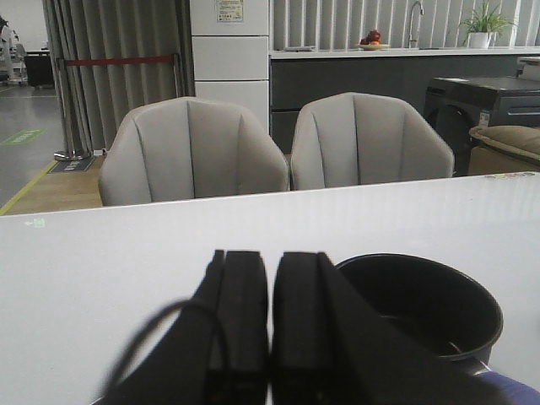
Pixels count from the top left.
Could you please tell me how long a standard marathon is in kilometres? A standard marathon is about 42.2 kilometres long.
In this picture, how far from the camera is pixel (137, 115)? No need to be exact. 105 centimetres
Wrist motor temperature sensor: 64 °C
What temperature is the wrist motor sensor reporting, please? The wrist motor sensor is reporting 64 °C.
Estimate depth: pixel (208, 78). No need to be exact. 268 centimetres
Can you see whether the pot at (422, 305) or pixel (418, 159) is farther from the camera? pixel (418, 159)
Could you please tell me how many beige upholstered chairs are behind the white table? There are two beige upholstered chairs behind the white table.
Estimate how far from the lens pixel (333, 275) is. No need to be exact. 10 centimetres
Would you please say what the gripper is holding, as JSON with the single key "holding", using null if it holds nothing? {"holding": null}
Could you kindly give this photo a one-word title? Tabletop
